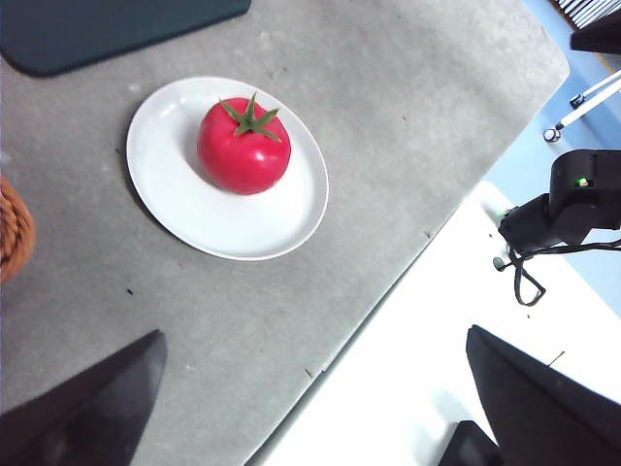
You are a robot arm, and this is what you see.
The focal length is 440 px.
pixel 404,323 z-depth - 0.446 m.
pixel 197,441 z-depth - 0.321 m.
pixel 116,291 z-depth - 0.334 m.
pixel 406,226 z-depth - 0.497 m.
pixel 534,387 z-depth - 0.088 m.
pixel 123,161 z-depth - 0.375 m.
